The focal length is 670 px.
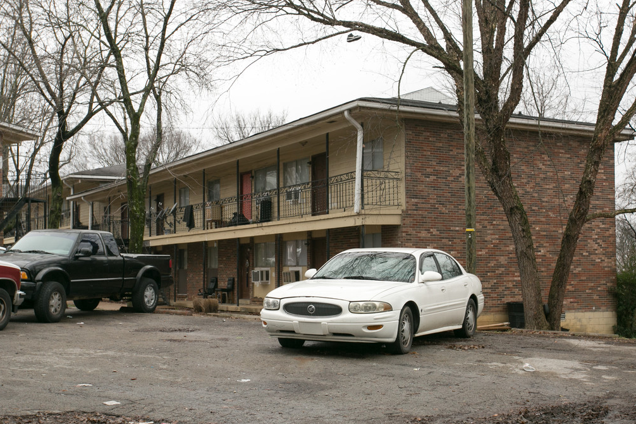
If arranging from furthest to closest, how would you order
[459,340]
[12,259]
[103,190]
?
[103,190], [12,259], [459,340]

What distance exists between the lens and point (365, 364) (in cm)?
817

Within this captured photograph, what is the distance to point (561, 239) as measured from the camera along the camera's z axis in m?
19.6

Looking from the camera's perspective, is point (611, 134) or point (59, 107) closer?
point (611, 134)

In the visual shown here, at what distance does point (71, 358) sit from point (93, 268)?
6158 millimetres

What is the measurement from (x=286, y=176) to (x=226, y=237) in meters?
2.99

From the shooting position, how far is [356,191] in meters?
16.5

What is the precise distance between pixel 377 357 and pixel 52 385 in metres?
4.07

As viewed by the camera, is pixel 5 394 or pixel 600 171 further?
pixel 600 171

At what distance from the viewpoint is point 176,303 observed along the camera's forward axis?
26.4 metres

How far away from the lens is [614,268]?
67.7 ft

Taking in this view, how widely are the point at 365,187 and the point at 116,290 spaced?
712cm

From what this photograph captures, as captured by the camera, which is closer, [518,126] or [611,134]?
[611,134]

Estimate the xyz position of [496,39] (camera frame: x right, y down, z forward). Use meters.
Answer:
(4.16, -4.02, 15.53)

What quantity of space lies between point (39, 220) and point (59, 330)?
32.8 m

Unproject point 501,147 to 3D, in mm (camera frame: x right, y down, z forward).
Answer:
(4271, -1500, 15490)

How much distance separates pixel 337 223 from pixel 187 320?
4.81 meters

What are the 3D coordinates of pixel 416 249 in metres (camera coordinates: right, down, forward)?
(1.57, 0.60, 10.56)

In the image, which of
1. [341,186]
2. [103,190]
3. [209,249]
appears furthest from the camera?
[103,190]

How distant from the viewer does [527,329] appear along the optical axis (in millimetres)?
14402

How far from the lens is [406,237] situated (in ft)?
56.3

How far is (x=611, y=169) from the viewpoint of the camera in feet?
67.8

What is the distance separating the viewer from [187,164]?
25.5 m
